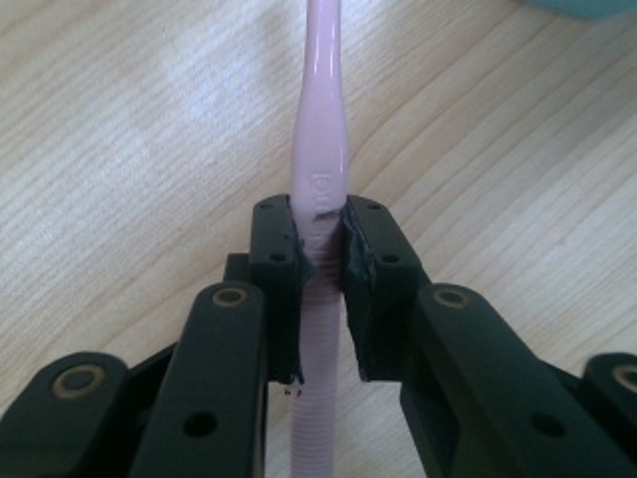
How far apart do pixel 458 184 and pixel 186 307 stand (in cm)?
10.6

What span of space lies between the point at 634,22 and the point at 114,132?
18.6 centimetres

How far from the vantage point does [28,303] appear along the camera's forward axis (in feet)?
0.444

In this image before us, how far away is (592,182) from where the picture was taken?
16.8 cm

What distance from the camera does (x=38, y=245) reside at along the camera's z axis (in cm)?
13.4

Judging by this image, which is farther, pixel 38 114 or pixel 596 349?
pixel 596 349

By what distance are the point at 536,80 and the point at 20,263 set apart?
18.9 centimetres

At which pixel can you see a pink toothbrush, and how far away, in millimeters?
(319, 150), 99 millimeters

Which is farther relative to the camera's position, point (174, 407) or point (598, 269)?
point (598, 269)

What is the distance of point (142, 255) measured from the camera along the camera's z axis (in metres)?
0.141

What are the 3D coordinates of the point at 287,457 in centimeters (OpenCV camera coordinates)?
(-1.1, 7.9, 15.6)

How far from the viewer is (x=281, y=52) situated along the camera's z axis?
0.465ft

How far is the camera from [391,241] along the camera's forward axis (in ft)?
0.297

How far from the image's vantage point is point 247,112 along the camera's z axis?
14.2 cm

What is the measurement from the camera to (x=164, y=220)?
0.461 ft

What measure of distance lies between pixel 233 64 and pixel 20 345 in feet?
0.385

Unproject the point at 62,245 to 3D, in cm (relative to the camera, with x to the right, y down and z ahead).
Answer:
(-8.4, 0.2, 13.5)

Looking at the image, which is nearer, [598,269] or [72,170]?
[72,170]
